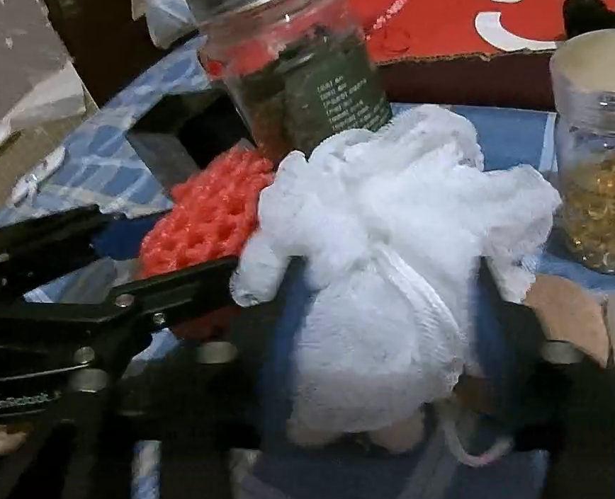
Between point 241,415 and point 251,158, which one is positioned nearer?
point 241,415

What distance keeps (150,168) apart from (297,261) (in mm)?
184

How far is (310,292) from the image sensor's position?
11.6 cm

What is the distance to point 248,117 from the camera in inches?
6.27

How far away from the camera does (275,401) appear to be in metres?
0.086

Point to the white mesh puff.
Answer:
[388, 243]

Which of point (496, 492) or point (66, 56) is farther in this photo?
point (66, 56)

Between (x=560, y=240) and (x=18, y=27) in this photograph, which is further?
(x=18, y=27)

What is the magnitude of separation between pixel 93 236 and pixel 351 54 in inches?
5.61

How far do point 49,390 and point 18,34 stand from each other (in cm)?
128.3

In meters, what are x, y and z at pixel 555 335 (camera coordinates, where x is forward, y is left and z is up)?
(0.121, -0.076, -0.031)

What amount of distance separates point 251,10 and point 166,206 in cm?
20.2

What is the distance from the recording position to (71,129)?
113.0cm

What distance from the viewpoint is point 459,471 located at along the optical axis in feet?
0.385

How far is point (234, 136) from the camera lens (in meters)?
0.236

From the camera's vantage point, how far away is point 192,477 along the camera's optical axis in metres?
0.060

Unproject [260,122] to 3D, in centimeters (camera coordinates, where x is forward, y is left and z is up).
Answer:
(15.6, 1.8, 4.6)

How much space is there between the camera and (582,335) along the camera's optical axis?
116mm
